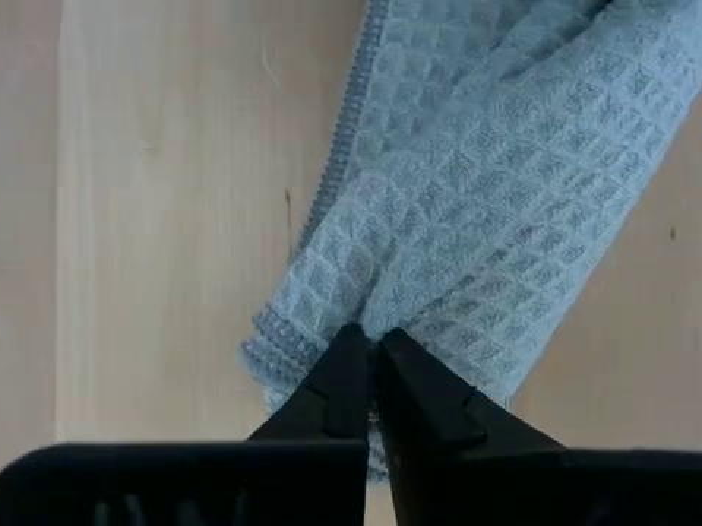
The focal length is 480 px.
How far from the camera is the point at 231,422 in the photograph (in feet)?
0.433

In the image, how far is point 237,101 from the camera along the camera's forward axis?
13.2 cm

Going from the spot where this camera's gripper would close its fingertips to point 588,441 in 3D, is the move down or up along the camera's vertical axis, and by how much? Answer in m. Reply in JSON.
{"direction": "down", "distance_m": 0.025}

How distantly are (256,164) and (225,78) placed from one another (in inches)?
1.04

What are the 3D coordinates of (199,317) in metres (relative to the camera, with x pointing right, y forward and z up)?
(-0.043, 0.133, -0.016)

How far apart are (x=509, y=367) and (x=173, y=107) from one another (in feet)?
0.376

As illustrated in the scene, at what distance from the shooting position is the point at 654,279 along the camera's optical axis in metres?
0.119

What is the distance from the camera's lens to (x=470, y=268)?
10.8 cm

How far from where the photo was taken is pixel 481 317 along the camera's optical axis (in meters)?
0.109

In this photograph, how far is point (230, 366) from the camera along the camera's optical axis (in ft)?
0.433

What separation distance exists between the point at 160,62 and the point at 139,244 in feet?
0.175

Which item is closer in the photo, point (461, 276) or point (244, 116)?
point (461, 276)

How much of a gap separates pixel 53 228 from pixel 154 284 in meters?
0.037

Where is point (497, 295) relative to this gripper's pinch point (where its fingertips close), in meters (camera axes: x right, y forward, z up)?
(0.028, 0.000, 0.013)

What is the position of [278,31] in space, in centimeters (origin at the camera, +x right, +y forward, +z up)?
(-2.0, 13.1, 6.5)

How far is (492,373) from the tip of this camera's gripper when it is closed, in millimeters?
27

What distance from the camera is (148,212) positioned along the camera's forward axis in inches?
5.32

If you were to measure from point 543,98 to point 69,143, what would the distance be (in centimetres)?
13.1

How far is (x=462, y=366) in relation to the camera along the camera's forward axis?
4.26 inches

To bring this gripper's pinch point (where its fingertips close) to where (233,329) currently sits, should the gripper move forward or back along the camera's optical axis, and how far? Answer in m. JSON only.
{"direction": "forward", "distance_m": 0.022}

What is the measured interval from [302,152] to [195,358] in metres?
0.066

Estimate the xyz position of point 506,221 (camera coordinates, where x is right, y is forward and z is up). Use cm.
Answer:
(3.5, 10.9, 0.9)

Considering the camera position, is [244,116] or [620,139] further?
[244,116]

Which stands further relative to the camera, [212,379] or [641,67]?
[212,379]

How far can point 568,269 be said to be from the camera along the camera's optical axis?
11.2 centimetres
